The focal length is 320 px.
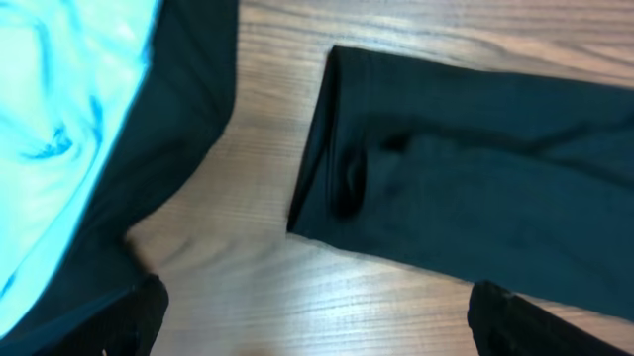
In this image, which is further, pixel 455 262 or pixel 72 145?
pixel 455 262

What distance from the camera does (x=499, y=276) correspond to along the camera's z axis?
0.25 metres

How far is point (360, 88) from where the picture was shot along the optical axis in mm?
193

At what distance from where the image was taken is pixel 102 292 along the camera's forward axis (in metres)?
0.23

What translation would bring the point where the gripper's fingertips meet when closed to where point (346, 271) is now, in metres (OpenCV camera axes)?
(0.022, 0.037, 0.151)

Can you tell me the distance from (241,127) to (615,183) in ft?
0.92

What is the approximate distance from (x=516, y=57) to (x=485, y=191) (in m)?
0.10

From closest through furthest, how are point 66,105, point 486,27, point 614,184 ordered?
point 66,105 < point 486,27 < point 614,184

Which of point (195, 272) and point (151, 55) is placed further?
point (195, 272)

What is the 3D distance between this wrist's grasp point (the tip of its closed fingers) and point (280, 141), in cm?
14.3

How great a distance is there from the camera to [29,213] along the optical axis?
0.676 ft

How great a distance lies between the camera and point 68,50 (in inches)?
7.30

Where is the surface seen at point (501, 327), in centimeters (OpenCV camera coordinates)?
(4.6, 3.7, 8.0)

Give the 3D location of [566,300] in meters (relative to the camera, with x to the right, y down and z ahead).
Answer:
(0.202, 0.099, 0.259)

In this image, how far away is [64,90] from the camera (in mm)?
189

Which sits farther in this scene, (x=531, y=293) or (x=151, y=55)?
(x=531, y=293)

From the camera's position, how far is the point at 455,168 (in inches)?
9.14

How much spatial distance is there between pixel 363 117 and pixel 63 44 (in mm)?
179

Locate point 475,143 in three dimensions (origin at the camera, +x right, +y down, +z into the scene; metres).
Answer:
(0.112, -0.025, 0.228)

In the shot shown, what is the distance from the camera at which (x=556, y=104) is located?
227 millimetres

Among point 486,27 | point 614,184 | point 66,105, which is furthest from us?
point 614,184

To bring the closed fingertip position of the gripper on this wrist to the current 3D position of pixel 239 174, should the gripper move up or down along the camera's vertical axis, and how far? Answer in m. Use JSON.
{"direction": "up", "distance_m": 0.037}

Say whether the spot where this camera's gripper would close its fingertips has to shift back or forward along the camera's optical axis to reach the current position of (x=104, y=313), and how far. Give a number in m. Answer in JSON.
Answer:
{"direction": "back", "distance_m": 0.025}

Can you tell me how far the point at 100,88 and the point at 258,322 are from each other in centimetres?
19.7

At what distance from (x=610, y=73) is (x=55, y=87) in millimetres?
367

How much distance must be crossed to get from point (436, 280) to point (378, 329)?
2.41 inches

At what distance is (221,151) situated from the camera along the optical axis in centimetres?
22.2
